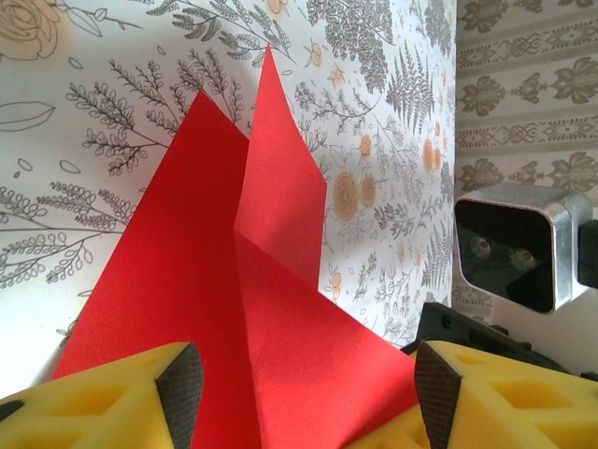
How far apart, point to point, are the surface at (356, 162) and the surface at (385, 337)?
Close to 18.1 centimeters.
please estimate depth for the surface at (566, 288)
Maybe 12.4 centimeters.
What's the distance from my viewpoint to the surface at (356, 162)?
Estimated at 30.2 centimeters.
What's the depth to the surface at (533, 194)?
13.2 centimeters or so.
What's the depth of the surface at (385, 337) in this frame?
Around 36.7 centimeters.
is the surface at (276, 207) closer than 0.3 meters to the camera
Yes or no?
Yes
